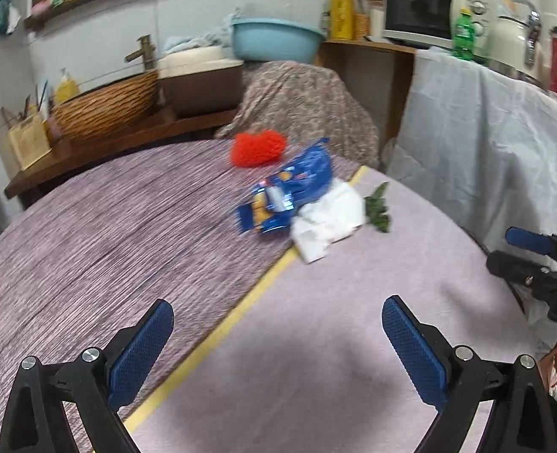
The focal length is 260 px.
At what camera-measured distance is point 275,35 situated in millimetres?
645

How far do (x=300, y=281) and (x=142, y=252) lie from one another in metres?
0.170

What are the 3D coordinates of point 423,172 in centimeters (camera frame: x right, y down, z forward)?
(41.4, -15.5, 65.1)

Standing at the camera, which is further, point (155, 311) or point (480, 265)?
point (480, 265)

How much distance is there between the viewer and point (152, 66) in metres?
0.781

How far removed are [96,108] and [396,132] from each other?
42.39 inches

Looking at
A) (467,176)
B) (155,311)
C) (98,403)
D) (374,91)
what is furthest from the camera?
(374,91)

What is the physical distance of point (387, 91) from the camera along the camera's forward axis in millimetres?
933

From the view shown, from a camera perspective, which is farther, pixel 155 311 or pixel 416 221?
pixel 416 221

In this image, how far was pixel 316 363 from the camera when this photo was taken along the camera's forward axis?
0.557 ft

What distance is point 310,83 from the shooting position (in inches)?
27.46

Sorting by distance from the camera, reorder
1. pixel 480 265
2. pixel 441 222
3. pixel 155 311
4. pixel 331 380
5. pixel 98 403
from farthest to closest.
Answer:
pixel 441 222 → pixel 480 265 → pixel 331 380 → pixel 155 311 → pixel 98 403

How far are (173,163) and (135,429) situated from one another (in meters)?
0.388

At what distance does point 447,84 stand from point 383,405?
717 mm

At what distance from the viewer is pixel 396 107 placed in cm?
91.8

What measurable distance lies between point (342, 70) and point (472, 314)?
1.297 metres

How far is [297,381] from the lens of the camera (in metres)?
0.159

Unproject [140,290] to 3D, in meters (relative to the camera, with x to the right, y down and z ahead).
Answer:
(-0.129, 0.060, 0.216)

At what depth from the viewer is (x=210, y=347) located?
0.179 metres

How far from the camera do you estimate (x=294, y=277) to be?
0.758 ft

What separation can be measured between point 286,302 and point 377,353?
0.086m

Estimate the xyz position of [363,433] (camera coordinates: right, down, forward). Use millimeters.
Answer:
(57, 137, 126)
